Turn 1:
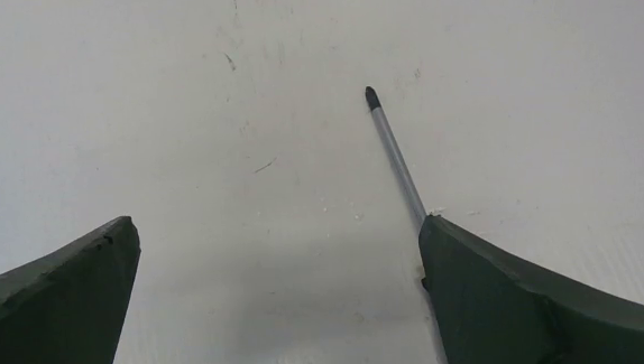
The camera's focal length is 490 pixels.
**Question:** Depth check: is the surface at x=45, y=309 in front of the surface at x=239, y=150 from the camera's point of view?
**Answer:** yes

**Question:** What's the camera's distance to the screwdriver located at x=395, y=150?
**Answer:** 25.3 centimeters

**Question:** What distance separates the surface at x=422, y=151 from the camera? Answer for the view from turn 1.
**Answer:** 25.3 centimeters

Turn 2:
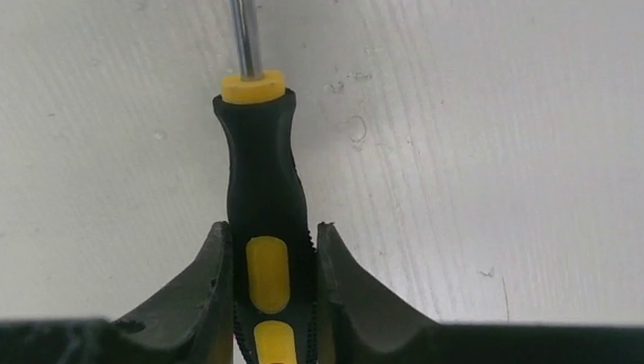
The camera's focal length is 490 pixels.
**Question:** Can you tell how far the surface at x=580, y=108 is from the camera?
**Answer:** 18.7 centimeters

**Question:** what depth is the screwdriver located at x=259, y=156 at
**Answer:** 13.2 centimeters

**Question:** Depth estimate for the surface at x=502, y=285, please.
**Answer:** 22.1 centimeters

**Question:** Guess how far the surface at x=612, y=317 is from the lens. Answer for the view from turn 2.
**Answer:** 23.2 centimeters

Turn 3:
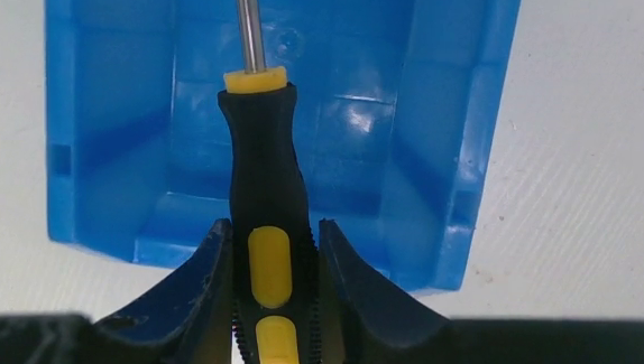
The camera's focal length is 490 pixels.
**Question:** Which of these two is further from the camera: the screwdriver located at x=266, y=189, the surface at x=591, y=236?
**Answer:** the surface at x=591, y=236

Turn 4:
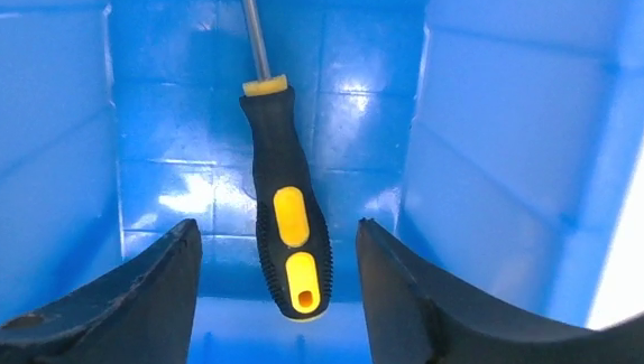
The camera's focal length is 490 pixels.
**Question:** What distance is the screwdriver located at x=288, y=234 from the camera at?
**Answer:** 18.6 centimeters

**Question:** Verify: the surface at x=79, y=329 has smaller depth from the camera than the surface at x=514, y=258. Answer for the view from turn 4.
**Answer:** yes

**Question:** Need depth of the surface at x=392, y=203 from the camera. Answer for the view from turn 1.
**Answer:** 24.7 centimeters

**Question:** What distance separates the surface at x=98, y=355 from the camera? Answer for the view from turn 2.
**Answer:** 4.0 centimeters

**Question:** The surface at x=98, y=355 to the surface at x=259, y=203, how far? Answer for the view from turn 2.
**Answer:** 9.5 centimeters

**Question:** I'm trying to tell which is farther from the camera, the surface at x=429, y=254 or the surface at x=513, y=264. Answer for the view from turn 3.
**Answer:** the surface at x=513, y=264

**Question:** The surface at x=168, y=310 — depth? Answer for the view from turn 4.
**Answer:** 10.6 centimeters

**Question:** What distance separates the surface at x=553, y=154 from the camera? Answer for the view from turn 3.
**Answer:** 27.8 centimeters

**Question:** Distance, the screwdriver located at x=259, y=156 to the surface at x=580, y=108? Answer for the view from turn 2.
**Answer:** 12.7 centimeters

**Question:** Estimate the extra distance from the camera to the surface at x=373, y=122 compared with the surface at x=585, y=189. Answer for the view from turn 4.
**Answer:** 9.5 centimeters

